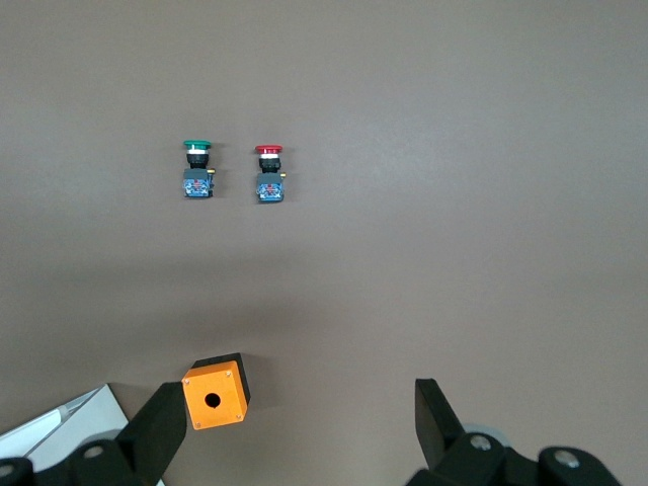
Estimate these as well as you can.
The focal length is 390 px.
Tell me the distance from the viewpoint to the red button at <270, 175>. Approximately 54.4 cm.
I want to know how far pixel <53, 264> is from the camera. Approximately 58.1 cm.
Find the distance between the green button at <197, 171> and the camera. Approximately 53.9 cm.
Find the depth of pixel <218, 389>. Approximately 54.2 cm.
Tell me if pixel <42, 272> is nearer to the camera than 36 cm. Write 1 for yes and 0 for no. 0
